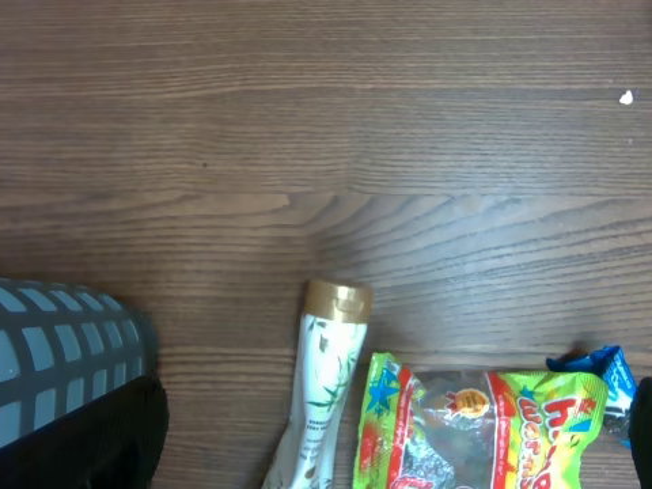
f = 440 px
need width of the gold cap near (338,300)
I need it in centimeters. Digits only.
2.5
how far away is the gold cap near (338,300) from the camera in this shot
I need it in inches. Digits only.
11.9
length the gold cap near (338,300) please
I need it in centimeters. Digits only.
4.7
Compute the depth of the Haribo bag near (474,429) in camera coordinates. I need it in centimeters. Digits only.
30.5
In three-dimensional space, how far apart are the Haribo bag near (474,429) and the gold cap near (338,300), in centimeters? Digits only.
13.0
